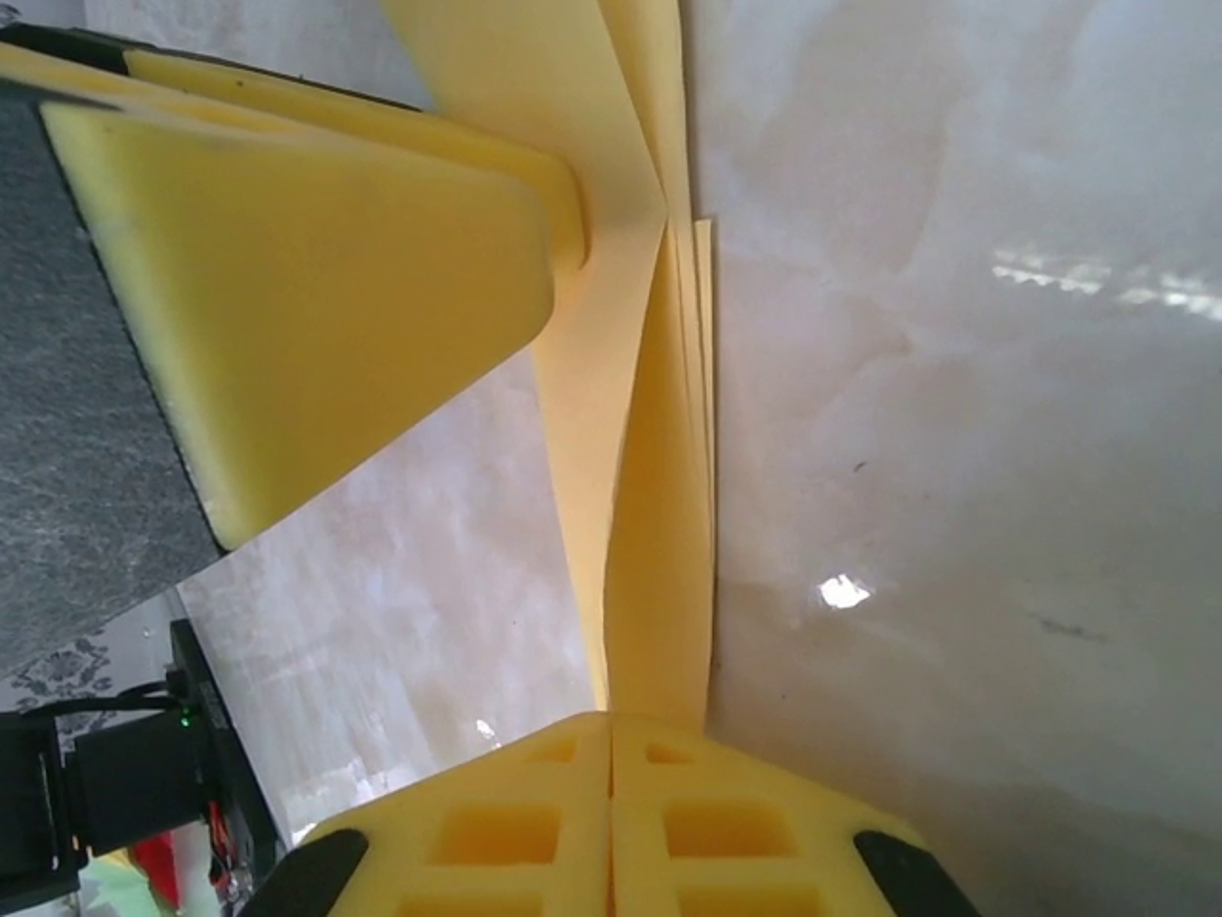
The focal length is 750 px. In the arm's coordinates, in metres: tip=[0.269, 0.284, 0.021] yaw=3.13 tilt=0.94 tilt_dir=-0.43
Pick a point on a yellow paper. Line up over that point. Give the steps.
Yellow paper: pixel (524, 71)
Where the gripper would land: (680, 725)
Offset right in the image ≈ -0.026 m
Offset up in the image ≈ 0.089 m
Image right, in the arm's axes = (cos(yaw), sin(yaw)) = (cos(3.13), sin(3.13)) = (-1.000, 0.012)
Image up, in the arm's axes = (-sin(yaw), cos(yaw)) = (-0.012, -1.000)
Move = offset right × image right + offset up × image up = -0.026 × (-1.000, 0.012) + 0.089 × (-0.012, -1.000) = (0.025, -0.089) m
New position = tip + move = (0.269, 0.284) + (0.025, -0.089) = (0.294, 0.195) m
Length of the move = √(0.025² + (-0.089)²) = 0.092 m
Lined up to begin with (within 0.02 m)? 0.092 ≥ 0.02, so no
